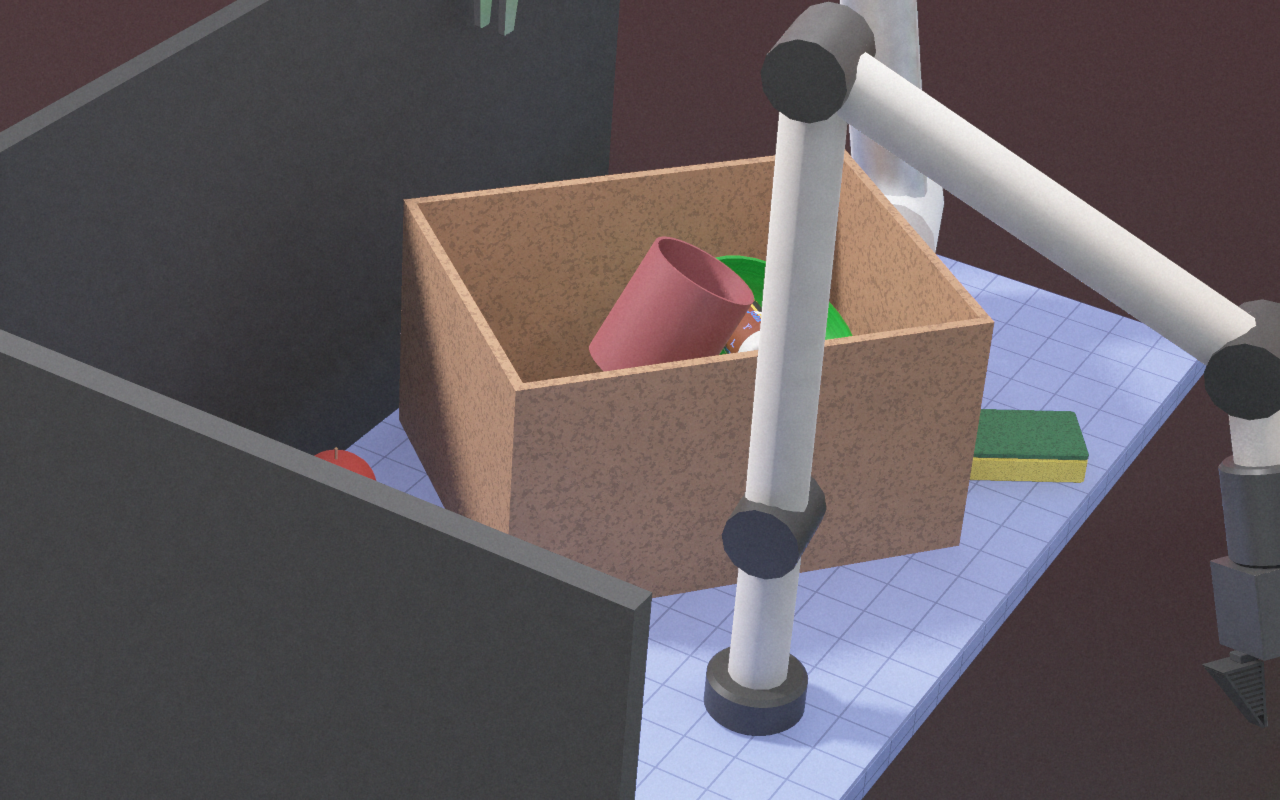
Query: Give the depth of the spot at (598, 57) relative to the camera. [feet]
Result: About 9.2 feet.
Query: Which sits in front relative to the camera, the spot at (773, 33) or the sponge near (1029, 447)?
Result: The sponge near (1029, 447).
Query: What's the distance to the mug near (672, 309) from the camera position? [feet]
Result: Maybe 7.1 feet.
